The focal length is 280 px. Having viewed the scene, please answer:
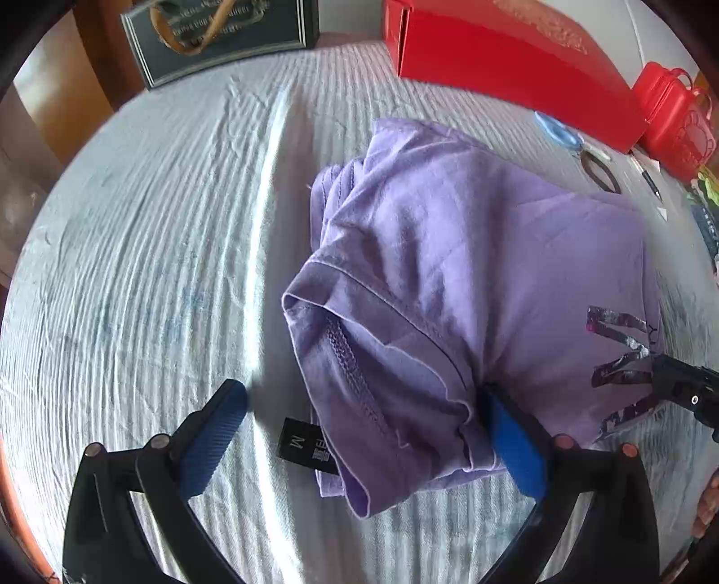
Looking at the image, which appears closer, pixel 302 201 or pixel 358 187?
pixel 358 187

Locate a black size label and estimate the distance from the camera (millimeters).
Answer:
(306,445), 95 millimeters

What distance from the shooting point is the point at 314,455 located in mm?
93

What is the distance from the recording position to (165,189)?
160mm

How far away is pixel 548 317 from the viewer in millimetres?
104

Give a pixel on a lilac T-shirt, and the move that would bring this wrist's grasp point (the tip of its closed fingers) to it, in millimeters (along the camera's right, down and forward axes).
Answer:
(472, 270), offset (44, -48, -32)

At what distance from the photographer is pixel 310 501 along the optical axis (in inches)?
3.84

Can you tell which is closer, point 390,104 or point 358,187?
point 358,187

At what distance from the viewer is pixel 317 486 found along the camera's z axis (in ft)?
0.329

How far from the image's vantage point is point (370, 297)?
0.101 meters

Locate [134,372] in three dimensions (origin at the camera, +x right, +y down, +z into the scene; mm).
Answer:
(-123, 38, 115)

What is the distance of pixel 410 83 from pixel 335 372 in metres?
0.279

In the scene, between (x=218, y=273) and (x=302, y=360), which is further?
(x=218, y=273)

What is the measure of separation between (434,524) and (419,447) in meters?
0.048

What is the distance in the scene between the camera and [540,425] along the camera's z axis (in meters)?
0.068

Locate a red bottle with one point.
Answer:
(674, 117)

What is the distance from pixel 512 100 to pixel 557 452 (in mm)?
329

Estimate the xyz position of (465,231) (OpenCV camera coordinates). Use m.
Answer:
(0.043, -0.029, 0.100)

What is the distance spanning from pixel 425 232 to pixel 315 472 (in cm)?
11.0

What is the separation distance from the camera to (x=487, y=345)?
102 millimetres
